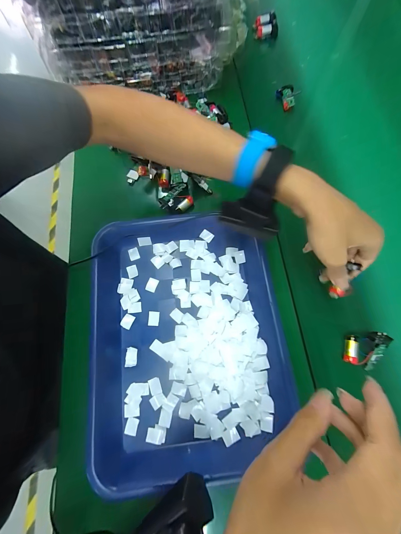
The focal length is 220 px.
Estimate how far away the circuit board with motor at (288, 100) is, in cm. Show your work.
Endpoints: (279, 88), (292, 108)
True span ≈ 4.8 cm
Span in pixels = √((292 - 279)² + (108 - 88)²) = 24 px
Depth = focal length · true span / span in pixels = 220 · 4.8 / 24 = 44.0 cm
